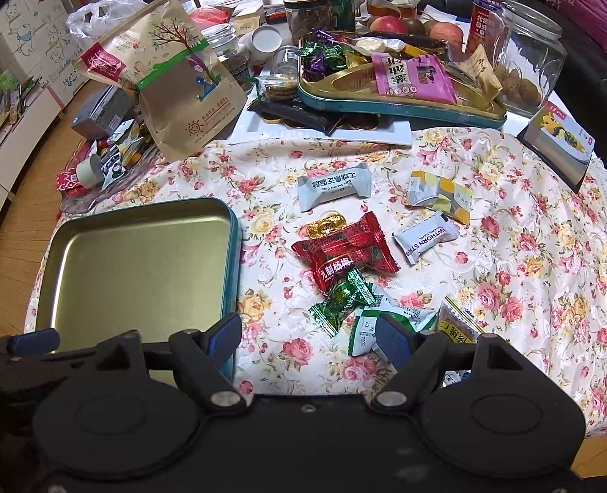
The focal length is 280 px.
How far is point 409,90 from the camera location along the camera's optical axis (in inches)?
11.28

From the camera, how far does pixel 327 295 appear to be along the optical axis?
0.226m

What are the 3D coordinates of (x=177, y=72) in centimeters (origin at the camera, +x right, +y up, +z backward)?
(-16.8, 22.2, -27.7)

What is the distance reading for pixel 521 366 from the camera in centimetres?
6.1

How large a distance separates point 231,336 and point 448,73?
0.399 m

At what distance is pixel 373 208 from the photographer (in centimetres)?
28.0

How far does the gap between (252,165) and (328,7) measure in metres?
0.319

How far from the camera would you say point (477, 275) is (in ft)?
0.762

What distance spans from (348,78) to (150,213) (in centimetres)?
28.3

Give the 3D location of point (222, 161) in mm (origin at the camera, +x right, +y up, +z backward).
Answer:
(-102, 102, -308)

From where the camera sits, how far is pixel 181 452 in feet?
0.124

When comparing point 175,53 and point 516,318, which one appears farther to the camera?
point 175,53

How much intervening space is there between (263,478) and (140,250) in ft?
1.040

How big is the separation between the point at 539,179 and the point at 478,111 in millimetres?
119

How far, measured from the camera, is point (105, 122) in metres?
0.318

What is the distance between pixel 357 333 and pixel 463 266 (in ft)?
0.389

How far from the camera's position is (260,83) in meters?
0.316

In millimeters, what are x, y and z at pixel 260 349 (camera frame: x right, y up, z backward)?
(-43, -86, -230)

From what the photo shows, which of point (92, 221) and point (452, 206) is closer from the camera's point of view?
point (452, 206)

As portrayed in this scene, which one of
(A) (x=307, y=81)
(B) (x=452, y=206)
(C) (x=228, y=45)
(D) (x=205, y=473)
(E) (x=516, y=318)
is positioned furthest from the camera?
(C) (x=228, y=45)

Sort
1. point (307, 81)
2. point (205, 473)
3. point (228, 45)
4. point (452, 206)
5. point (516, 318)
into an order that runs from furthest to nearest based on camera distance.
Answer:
point (228, 45) → point (307, 81) → point (452, 206) → point (516, 318) → point (205, 473)

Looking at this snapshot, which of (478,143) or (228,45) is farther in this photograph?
(228,45)

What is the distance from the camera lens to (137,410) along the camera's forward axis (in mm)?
45
